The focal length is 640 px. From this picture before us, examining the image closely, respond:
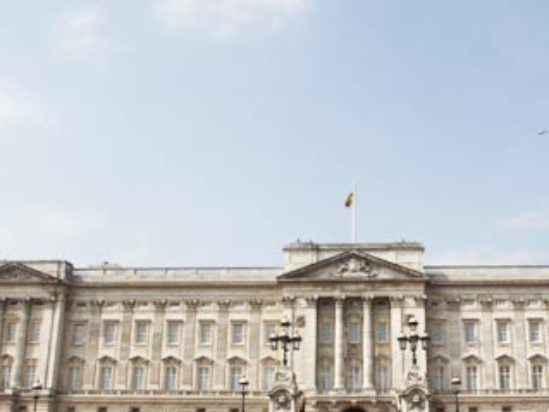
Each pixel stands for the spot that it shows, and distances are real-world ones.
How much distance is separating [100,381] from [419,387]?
36735 mm

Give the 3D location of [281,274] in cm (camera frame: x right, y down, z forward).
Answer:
(66, 601, 5505)

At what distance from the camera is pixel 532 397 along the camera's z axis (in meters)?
50.9

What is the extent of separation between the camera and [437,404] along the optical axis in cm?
5053

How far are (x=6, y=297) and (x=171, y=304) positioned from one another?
1401 cm

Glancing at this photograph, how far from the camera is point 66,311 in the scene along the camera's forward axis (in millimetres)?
58636

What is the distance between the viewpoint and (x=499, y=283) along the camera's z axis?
5455 centimetres

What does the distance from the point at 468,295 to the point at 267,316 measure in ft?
58.7

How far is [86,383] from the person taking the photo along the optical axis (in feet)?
186

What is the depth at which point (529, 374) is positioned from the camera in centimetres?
5213

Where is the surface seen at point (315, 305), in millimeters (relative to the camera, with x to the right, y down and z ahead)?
(3552, 8585, 54151)

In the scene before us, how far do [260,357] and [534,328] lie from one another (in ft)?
78.9

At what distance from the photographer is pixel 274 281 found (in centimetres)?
5644

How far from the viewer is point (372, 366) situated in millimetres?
51873

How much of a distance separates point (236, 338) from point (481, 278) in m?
22.2

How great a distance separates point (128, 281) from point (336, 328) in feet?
62.8

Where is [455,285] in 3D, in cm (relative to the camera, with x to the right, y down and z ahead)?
(1602, 706, 5522)

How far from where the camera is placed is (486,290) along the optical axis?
5479 centimetres
